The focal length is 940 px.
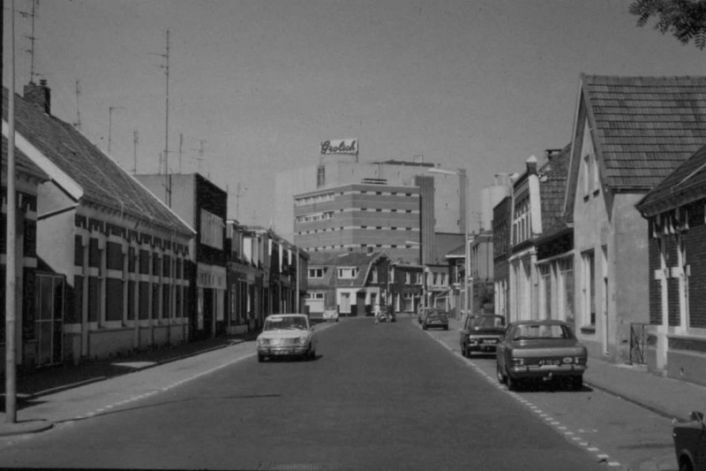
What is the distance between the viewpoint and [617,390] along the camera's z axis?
1959 cm

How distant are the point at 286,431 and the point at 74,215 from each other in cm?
1757

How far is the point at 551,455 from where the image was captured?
1164cm

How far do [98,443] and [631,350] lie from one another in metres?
18.3

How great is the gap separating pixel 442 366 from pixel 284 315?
7069 mm

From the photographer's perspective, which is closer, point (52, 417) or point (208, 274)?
point (52, 417)

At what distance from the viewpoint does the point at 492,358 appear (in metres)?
33.6

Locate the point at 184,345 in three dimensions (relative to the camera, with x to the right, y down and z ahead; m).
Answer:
(-7.73, 5.01, 42.84)

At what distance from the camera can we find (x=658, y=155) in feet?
89.2

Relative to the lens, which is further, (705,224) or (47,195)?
(47,195)

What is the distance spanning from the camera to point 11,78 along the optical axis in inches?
601

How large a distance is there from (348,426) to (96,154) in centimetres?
3002

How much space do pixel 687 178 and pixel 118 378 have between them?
1514cm

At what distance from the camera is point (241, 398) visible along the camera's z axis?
18.9m

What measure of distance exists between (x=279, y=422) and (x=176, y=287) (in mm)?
30352

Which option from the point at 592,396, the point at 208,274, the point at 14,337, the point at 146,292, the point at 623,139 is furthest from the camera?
the point at 208,274

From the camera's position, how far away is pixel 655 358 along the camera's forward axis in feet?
78.0

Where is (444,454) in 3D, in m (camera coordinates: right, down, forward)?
(1.14, 2.73, 11.66)

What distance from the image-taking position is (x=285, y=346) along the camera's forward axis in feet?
102

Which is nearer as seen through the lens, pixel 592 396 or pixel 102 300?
pixel 592 396

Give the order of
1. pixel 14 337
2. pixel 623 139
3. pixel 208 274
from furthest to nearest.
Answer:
pixel 208 274, pixel 623 139, pixel 14 337

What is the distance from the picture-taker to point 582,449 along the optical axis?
39.9ft

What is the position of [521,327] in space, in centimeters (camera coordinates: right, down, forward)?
(392, 214, 2183)
